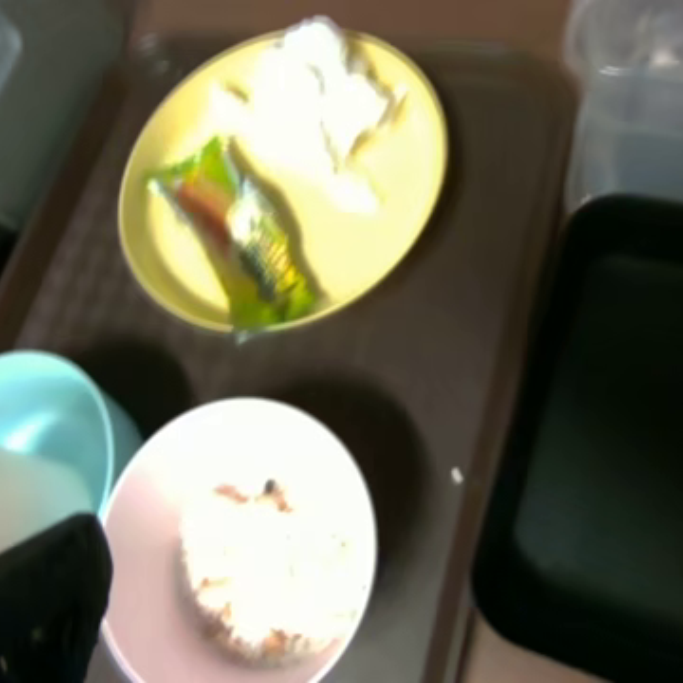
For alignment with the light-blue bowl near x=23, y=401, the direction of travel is left.
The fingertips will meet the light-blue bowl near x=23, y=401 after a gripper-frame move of 195 mm to the left, 88 mm down and 199 mm forward.
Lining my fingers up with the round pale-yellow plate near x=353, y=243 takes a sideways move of 26 mm to the left.
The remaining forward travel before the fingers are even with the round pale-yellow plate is 243 mm.
